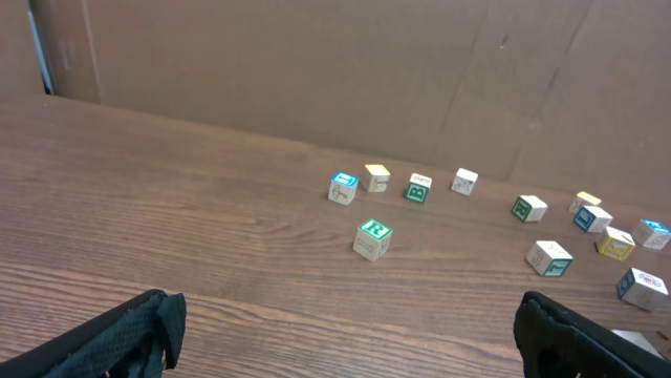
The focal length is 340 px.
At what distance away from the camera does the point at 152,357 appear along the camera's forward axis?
0.086 m

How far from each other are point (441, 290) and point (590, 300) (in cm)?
17.9

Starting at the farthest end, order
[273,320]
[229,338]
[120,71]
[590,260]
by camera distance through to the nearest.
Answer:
[120,71] → [590,260] → [273,320] → [229,338]

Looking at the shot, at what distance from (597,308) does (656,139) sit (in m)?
0.391

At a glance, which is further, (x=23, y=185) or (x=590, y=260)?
(x=590, y=260)

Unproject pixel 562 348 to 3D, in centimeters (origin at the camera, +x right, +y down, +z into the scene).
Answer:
(5.0, 3.5, 7.5)

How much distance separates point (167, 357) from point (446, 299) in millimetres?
302

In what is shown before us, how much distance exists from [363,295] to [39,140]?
490 millimetres

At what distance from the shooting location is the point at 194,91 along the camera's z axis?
61.1 centimetres

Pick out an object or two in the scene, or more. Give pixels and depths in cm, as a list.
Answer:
- brown cardboard wall (316, 63): 56.1 cm

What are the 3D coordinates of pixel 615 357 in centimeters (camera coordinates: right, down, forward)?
(5.1, 3.0, 6.1)

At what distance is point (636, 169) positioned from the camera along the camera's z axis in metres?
0.599

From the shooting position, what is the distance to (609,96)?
1.775 ft

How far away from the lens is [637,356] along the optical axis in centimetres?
6.1

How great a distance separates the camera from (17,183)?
1.250 ft

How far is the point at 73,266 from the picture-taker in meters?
0.297

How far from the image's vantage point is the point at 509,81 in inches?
21.34
